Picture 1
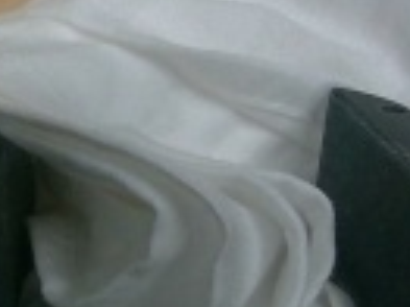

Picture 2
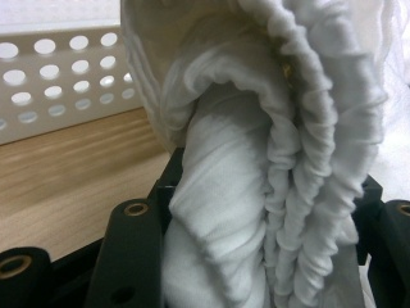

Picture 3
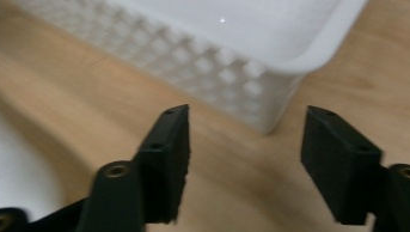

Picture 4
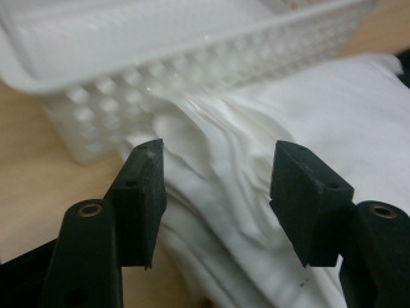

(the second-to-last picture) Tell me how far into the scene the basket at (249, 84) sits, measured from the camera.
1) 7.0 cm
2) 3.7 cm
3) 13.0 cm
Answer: 3) 13.0 cm
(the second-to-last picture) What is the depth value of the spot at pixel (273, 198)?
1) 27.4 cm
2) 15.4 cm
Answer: 2) 15.4 cm
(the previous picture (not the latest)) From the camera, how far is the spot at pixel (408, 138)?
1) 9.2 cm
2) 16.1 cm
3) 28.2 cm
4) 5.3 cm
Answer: 2) 16.1 cm
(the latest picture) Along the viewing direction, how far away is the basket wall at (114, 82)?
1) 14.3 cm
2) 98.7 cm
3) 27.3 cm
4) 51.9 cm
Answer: 1) 14.3 cm
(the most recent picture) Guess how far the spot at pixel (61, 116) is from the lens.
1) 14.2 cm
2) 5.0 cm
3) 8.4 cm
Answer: 1) 14.2 cm
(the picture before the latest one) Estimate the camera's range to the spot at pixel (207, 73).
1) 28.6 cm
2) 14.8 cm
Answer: 2) 14.8 cm
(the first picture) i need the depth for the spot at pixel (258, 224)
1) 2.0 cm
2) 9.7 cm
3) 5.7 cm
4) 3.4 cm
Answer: 2) 9.7 cm
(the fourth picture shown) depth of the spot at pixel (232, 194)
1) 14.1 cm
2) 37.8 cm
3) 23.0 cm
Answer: 1) 14.1 cm
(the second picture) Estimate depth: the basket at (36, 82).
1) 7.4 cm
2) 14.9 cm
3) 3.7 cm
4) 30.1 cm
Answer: 2) 14.9 cm
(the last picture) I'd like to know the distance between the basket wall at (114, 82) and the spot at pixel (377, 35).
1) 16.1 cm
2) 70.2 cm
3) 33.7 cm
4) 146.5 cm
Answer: 3) 33.7 cm
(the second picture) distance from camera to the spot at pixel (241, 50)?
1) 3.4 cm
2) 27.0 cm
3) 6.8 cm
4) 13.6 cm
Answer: 3) 6.8 cm
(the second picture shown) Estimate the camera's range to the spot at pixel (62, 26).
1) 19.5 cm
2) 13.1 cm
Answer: 2) 13.1 cm
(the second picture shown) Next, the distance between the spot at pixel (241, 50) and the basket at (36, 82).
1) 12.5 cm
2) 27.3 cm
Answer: 1) 12.5 cm
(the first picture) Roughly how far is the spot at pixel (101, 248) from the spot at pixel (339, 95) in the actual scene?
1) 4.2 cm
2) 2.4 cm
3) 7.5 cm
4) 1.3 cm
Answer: 1) 4.2 cm
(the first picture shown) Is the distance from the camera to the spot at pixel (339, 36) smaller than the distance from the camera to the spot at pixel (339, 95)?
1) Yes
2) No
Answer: 2) No
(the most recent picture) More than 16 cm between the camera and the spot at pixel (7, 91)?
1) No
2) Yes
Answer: 2) Yes
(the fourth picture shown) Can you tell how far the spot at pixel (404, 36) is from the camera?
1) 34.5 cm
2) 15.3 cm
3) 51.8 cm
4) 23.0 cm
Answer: 1) 34.5 cm
